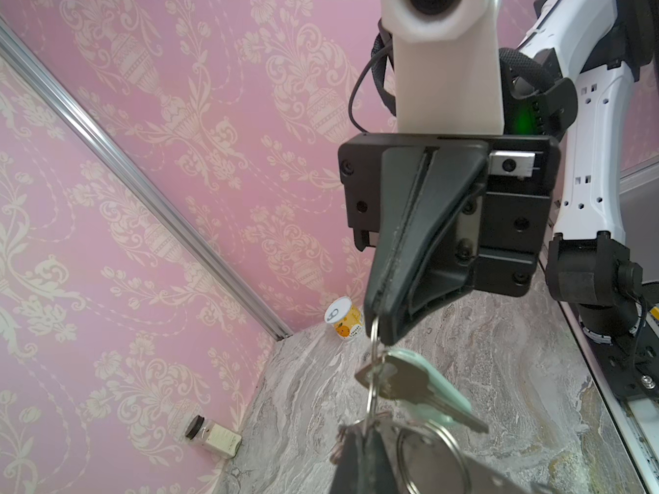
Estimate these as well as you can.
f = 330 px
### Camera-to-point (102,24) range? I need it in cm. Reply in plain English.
Close to 68.4 centimetres.

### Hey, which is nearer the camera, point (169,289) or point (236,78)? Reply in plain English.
Point (236,78).

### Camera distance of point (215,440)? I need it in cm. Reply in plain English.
About 70.1 centimetres.

